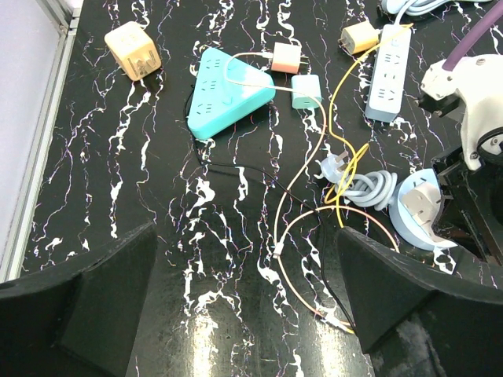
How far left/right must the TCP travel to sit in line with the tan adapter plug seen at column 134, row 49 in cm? 17.6 cm left.
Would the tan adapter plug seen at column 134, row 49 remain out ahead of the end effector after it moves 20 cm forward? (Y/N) Y.
